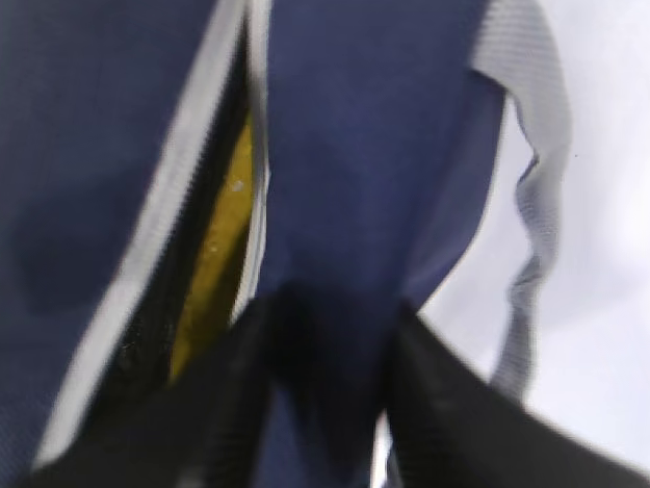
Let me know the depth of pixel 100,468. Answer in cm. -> 6.1
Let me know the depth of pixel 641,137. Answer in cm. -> 30.9
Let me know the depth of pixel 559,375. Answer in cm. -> 30.9
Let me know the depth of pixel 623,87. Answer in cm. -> 31.0
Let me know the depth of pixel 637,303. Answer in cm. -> 31.0
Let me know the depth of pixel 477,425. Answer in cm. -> 7.1
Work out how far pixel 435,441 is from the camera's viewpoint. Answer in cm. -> 7.0
